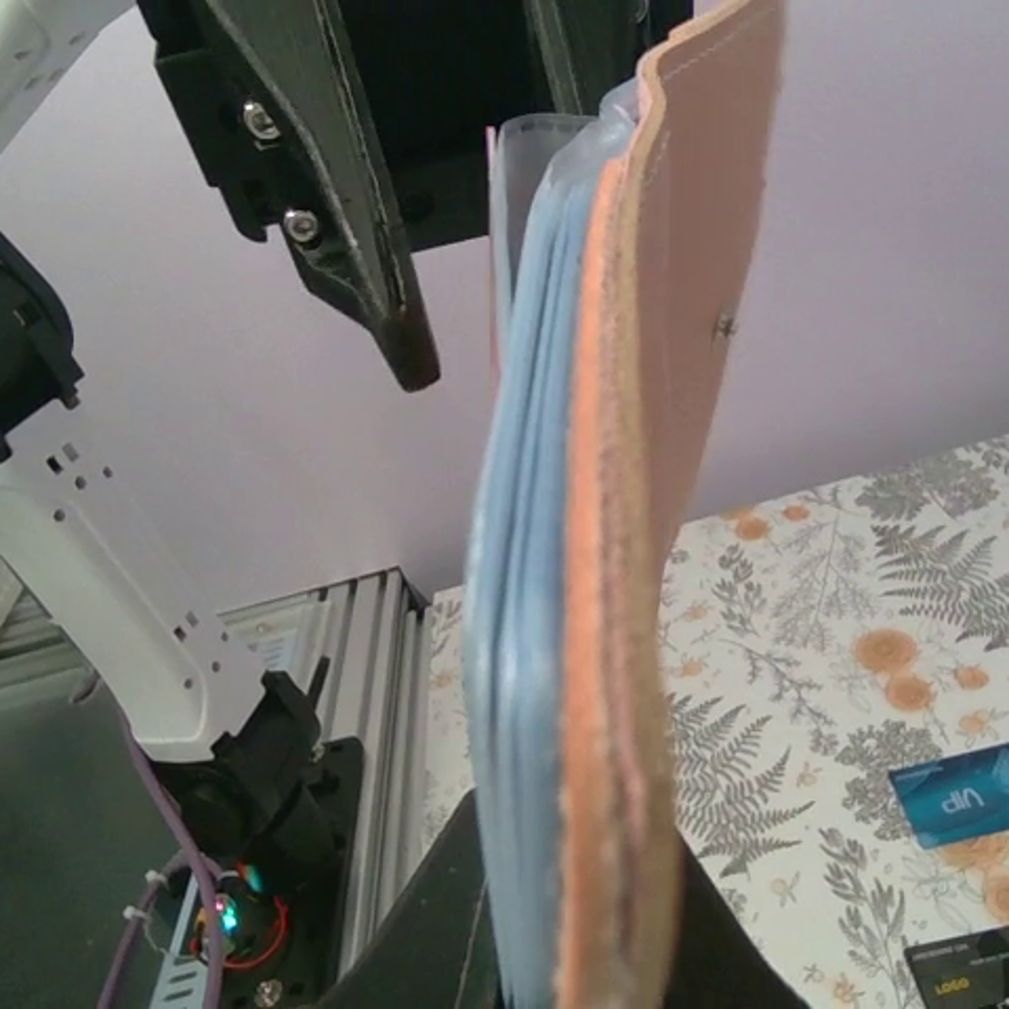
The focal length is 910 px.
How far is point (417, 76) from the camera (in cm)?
16.9
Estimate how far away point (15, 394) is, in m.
0.385
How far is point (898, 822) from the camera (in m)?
0.501
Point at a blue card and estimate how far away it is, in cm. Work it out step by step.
Location: (991, 789)
Edge pixels: (973, 751), (993, 832)
Apparent size = sqrt((993 - 973)**2 + (832 - 751)**2) = 83 px
Physical size ~ 4.8 cm
Depth = focal length * physical size / apparent size = 910 * 4.8 / 83 = 52.6 cm
